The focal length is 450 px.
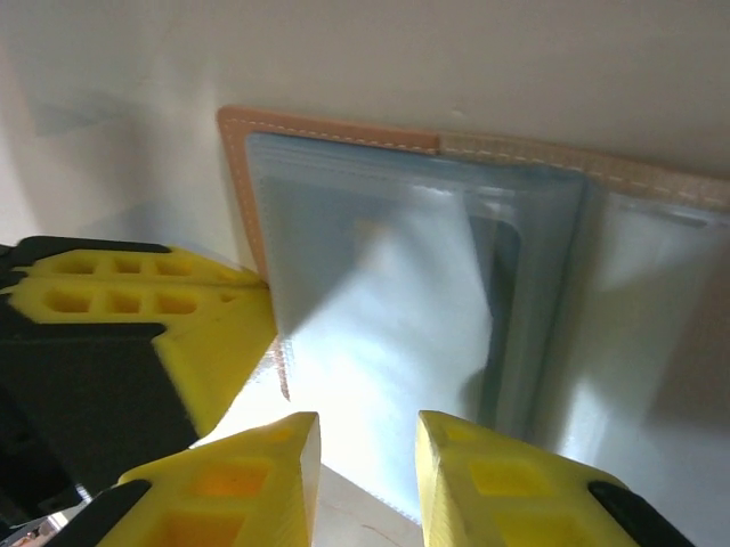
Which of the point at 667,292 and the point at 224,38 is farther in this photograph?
the point at 224,38

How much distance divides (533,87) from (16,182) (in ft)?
0.947

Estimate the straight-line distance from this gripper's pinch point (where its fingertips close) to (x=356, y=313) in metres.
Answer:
0.026

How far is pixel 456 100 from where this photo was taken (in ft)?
0.251

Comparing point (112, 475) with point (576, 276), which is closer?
point (576, 276)

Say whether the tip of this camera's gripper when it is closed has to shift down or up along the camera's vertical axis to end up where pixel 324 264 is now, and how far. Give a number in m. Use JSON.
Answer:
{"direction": "up", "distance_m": 0.036}

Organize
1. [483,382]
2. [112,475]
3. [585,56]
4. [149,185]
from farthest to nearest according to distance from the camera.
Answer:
[149,185] > [112,475] > [483,382] > [585,56]

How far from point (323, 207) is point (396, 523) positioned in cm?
12.6

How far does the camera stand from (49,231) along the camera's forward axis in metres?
0.257

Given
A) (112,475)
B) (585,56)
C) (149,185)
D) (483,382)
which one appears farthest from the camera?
(149,185)

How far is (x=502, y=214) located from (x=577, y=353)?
3.2 cm

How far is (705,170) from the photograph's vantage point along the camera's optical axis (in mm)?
60

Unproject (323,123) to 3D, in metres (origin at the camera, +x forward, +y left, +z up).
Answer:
(0.094, 0.008, 0.032)

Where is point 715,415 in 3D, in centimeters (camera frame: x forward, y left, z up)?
(7.3, -5.8, -2.3)

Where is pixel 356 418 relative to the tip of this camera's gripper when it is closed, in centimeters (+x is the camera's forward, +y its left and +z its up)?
(2.8, 0.3, -0.6)

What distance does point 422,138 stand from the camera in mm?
82

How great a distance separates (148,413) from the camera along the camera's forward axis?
0.109m

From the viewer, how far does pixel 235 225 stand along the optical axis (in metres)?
0.136

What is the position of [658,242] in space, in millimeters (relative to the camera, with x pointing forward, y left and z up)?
(65, -43, 5)

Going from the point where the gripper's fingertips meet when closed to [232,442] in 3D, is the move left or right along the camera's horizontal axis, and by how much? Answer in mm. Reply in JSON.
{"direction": "left", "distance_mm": 24}

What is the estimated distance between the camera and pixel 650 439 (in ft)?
0.266

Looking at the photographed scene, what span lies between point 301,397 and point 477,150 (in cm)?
9.1

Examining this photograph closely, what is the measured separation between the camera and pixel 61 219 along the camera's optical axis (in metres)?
0.233

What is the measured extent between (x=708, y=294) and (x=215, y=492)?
0.082 m

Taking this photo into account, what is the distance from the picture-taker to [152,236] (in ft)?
0.572

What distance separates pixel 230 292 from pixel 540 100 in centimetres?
9.2
